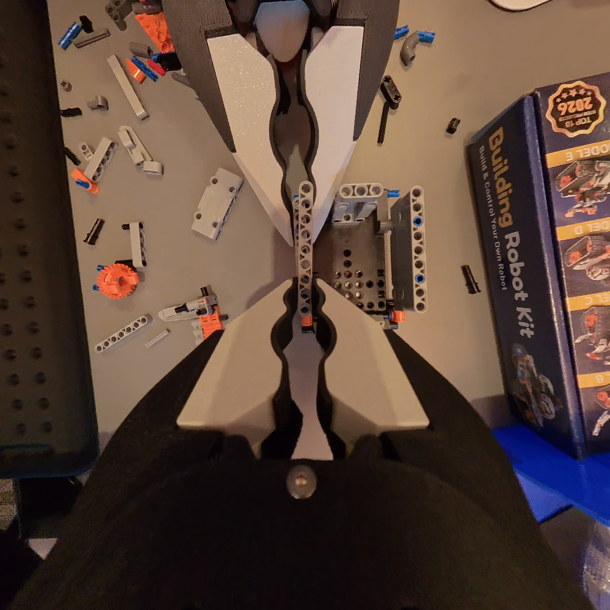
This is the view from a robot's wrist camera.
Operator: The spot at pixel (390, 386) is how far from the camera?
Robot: 7.3 centimetres
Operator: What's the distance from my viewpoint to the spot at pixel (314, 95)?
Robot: 11.8 centimetres
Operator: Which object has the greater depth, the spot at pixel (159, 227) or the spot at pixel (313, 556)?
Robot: the spot at pixel (159, 227)
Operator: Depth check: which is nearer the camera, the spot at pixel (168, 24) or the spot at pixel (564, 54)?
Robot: the spot at pixel (168, 24)
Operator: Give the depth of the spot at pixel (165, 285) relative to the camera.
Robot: 22.7 centimetres
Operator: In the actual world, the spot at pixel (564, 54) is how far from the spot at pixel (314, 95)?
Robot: 23.7 centimetres
